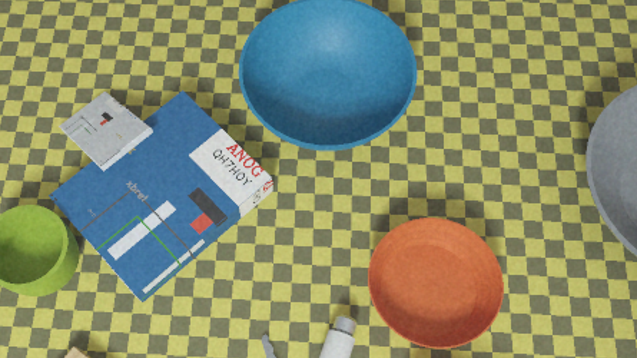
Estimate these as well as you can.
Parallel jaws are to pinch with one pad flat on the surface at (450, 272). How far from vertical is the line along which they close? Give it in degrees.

0°.

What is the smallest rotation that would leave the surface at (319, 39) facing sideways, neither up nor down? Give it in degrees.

44°.

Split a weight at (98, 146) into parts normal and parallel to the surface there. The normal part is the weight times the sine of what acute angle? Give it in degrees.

66°.

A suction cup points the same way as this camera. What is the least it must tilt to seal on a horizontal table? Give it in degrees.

24°.

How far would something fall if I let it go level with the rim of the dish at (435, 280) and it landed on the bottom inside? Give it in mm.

25mm.

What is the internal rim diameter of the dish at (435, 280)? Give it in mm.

95mm.

